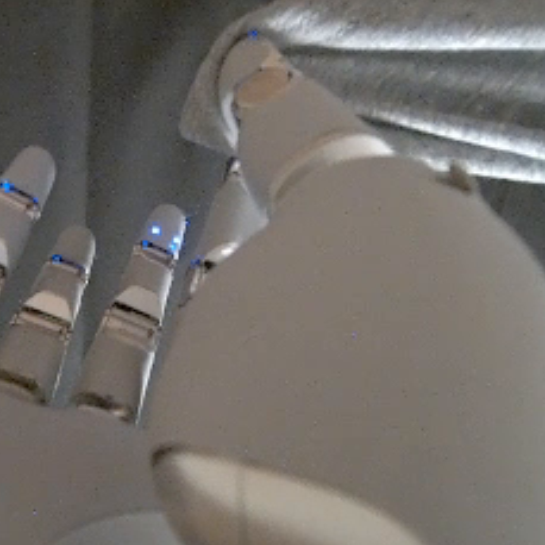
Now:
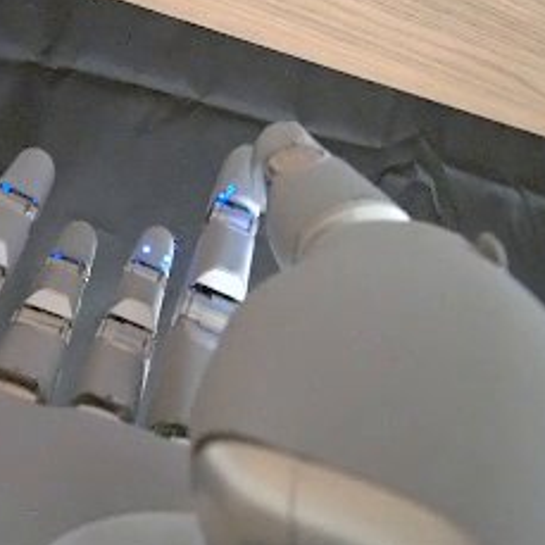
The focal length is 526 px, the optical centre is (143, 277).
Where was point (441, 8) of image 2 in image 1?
out of view
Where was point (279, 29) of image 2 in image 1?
out of view
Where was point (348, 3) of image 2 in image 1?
out of view
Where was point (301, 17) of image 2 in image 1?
out of view
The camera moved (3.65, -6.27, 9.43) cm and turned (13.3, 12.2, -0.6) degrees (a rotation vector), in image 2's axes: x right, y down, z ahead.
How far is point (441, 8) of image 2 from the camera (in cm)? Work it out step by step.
Same point in image 1: out of view, so can't triangulate
Estimated depth ≈ 29.2 cm
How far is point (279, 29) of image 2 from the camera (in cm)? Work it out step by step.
Same point in image 1: out of view, so can't triangulate
Estimated depth ≈ 35.2 cm
